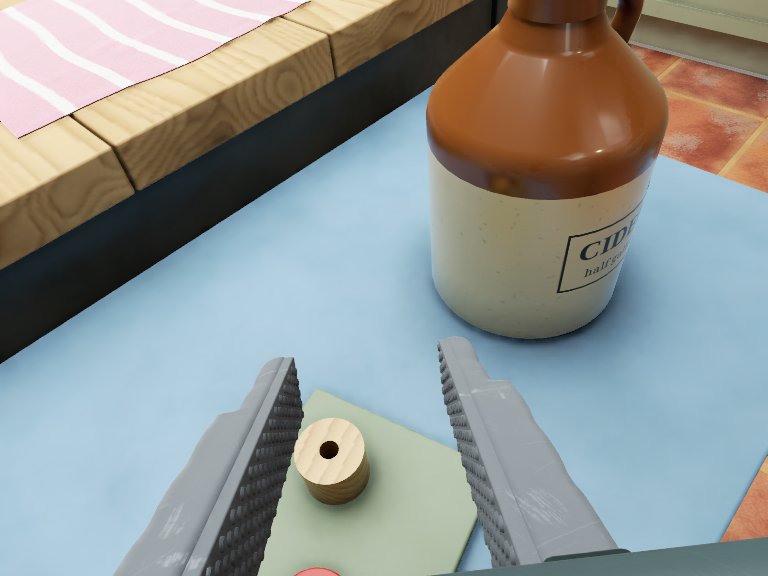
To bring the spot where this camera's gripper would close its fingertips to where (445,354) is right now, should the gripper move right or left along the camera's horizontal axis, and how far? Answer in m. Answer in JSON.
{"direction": "right", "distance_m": 0.026}

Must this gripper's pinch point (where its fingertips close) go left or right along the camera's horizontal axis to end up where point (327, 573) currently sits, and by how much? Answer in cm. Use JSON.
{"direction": "left", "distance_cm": 2.4}

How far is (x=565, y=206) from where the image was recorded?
301mm

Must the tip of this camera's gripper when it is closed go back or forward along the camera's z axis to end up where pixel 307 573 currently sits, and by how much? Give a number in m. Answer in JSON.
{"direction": "forward", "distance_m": 0.081}

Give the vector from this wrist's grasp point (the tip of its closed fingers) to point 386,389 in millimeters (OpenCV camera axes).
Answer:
(7, 36, 174)

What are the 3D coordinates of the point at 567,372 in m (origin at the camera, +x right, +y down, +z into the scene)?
(0.124, 0.057, 0.375)

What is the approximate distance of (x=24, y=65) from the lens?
52.0 centimetres

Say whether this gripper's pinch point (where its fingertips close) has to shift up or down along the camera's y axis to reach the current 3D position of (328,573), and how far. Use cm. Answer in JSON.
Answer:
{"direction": "down", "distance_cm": 11.4}

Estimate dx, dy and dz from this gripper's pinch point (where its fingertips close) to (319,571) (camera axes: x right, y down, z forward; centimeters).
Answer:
(-2.8, 11.3, 8.1)

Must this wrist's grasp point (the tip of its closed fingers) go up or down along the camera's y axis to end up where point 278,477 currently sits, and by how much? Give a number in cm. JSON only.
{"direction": "down", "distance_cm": 2.0}

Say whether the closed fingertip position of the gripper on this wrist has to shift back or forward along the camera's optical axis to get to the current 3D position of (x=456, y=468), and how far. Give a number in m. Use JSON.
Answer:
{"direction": "forward", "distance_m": 0.124}

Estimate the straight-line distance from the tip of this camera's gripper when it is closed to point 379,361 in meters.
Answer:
0.190

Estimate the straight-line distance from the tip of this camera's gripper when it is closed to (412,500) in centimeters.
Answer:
14.6

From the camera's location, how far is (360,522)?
12.35 inches

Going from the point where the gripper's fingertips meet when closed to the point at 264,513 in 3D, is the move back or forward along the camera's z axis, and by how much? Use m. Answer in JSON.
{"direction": "back", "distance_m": 0.068}

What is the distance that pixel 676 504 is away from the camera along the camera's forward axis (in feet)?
1.025

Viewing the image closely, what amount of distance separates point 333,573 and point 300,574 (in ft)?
0.056

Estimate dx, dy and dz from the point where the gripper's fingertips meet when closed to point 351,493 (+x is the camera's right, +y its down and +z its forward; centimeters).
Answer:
(-1.3, 8.4, 11.1)
